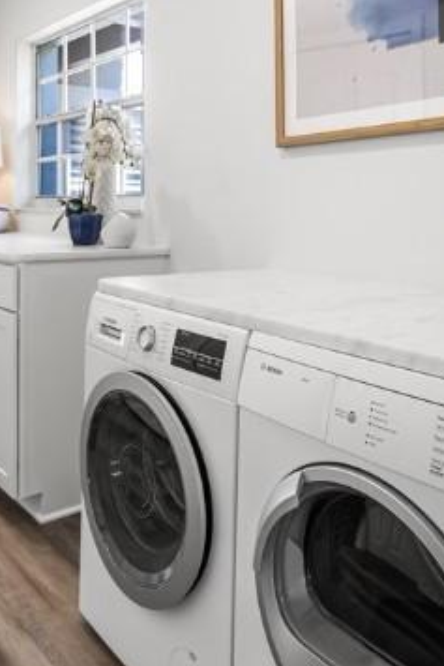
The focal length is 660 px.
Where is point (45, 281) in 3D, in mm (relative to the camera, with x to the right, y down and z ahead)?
(-621, -192, 2325)

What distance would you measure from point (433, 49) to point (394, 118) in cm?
21

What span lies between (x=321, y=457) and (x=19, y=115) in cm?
324

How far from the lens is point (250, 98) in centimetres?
220

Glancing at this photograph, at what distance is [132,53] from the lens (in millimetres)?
2905

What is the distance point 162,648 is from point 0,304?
1.29 meters

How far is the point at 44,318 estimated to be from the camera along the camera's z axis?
7.71ft

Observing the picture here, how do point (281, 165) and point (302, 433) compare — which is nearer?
point (302, 433)

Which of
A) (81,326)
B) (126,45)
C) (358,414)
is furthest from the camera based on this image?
(126,45)

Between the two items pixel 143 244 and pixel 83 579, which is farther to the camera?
pixel 143 244

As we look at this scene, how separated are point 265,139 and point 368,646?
1.51 meters

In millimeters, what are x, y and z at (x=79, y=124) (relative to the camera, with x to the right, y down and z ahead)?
(-774, -1137, 3427)

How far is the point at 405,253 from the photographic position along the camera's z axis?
181 centimetres

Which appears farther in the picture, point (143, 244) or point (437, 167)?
point (143, 244)

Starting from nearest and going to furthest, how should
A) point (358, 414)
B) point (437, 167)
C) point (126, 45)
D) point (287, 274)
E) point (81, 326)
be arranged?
point (358, 414) → point (437, 167) → point (287, 274) → point (81, 326) → point (126, 45)

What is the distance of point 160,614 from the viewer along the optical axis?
1.60 m

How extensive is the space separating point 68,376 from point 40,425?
0.62 ft

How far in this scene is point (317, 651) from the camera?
1241mm

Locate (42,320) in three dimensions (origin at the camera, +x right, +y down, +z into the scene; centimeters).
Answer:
(-63, -6, 235)

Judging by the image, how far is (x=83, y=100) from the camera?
336cm

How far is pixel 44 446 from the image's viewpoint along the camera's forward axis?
8.00 ft

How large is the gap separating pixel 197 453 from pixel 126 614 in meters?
0.55

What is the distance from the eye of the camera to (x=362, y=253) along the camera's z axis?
1924mm
